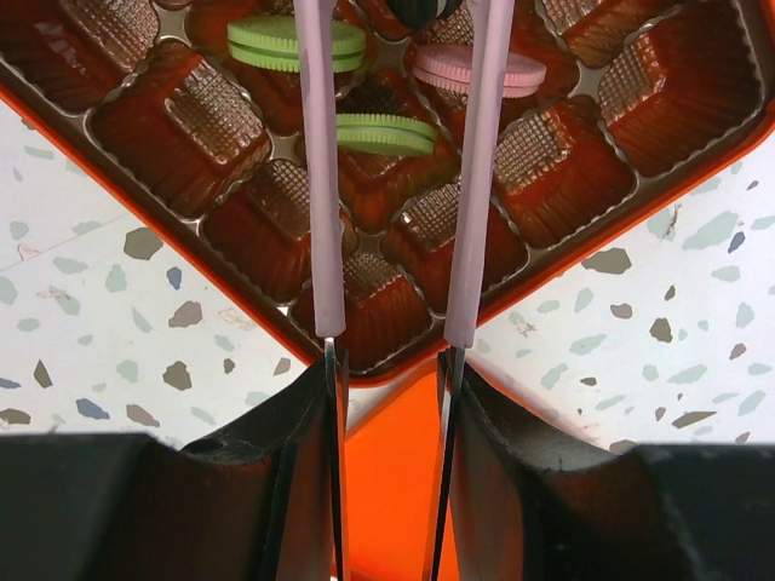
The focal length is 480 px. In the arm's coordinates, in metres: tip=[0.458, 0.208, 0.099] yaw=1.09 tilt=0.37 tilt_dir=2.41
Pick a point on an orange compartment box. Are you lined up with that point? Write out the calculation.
Orange compartment box: pixel (652, 99)
Spot straight below the gripper: (376, 247)
Gap right in the image: about 0.110 m
Gap up in the image: about 0.066 m
Image right, in the arm's axes = (cos(yaw), sin(yaw)) = (cos(1.09), sin(1.09)) = (0.462, 0.887)
Image up, in the arm's axes = (-sin(yaw), cos(yaw)) = (-0.887, 0.462)
Move = gap right * image right + gap up * image up = 0.110 * (0.462, 0.887) + 0.066 * (-0.887, 0.462) = (-0.008, 0.128) m
Goal = tip + move = (0.458, 0.208) + (-0.008, 0.128) = (0.450, 0.336) m
Length of the move = sqrt((-0.008)^2 + 0.128^2) = 0.128 m
Lined up (within 0.02 m)? 0.128 >= 0.02, so no
